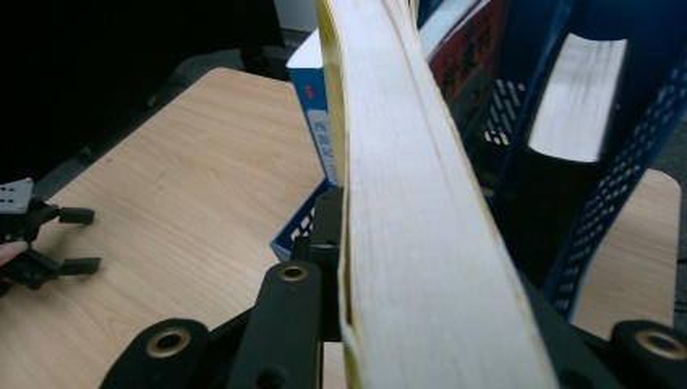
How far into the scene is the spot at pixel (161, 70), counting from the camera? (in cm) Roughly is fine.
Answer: 163 cm.
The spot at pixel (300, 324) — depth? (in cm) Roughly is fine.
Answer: 6 cm.
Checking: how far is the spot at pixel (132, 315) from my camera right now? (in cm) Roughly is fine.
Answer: 41 cm.
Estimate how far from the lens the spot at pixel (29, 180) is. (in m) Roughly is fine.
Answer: 0.44 m.
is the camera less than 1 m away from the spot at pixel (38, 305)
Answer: Yep.
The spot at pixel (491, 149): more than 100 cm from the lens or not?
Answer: Nope.
